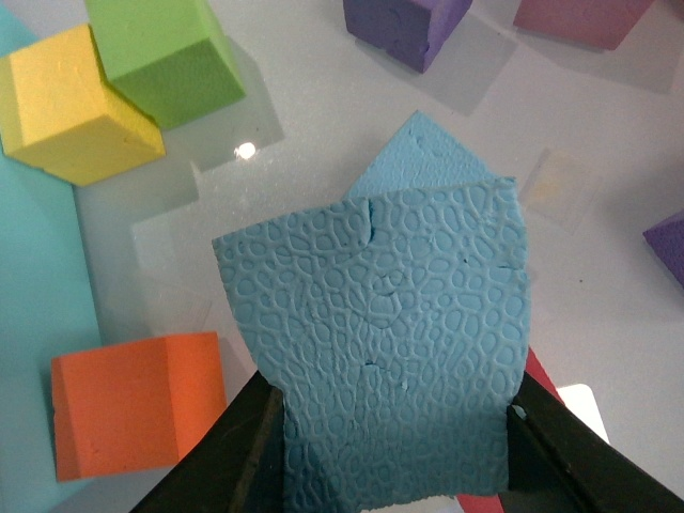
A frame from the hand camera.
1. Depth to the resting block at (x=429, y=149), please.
Maybe 19.6 cm.
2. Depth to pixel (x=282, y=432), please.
Maybe 8.0 cm.
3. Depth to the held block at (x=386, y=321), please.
Maybe 7.9 cm.
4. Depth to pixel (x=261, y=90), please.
Maybe 28.2 cm.
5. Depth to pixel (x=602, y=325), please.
Maybe 23.4 cm.
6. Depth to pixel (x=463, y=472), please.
Maybe 8.0 cm.
